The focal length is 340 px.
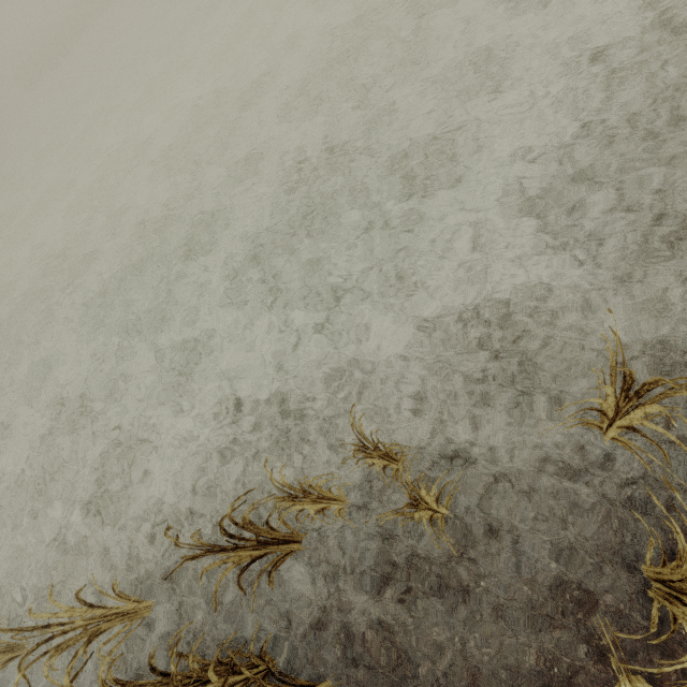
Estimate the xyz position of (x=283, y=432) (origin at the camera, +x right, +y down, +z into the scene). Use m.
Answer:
(-0.80, 1.20, 4.64)

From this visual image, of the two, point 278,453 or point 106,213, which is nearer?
point 278,453

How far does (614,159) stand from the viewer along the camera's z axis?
4.17 metres

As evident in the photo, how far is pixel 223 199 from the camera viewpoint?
27.0ft

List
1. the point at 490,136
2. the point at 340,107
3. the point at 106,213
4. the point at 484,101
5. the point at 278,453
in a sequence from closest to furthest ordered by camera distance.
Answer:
the point at 278,453 < the point at 490,136 < the point at 484,101 < the point at 340,107 < the point at 106,213

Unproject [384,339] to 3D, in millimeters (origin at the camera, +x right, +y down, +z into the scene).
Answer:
(549, -50, 4566)

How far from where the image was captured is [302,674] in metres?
3.31

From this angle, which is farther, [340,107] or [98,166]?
[98,166]

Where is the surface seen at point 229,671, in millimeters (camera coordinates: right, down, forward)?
(-881, 2528, 2648)

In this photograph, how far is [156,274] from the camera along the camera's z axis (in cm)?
812

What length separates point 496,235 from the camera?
4469 mm

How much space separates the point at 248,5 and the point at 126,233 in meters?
12.6

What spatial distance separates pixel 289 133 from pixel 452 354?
7037mm

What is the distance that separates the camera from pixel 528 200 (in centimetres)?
447

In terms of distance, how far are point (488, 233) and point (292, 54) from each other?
968 centimetres

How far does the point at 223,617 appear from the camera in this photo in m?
3.89

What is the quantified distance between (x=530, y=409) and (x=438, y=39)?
7.72m

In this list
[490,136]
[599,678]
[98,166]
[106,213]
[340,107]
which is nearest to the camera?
[599,678]

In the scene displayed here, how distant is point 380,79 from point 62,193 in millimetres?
15669

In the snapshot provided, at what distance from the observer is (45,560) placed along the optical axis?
5645 millimetres

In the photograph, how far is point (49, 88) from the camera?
105ft

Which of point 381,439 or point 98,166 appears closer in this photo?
point 381,439
